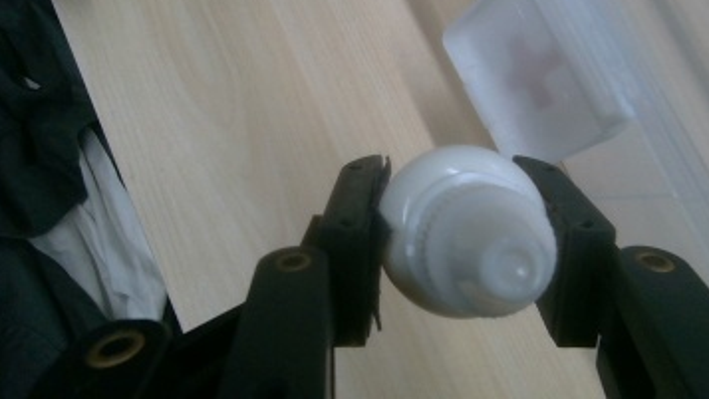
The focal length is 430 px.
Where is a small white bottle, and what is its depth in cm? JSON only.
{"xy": [463, 229], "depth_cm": 7.2}
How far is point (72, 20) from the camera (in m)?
0.24
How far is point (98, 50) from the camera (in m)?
0.23
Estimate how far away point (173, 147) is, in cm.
23.0
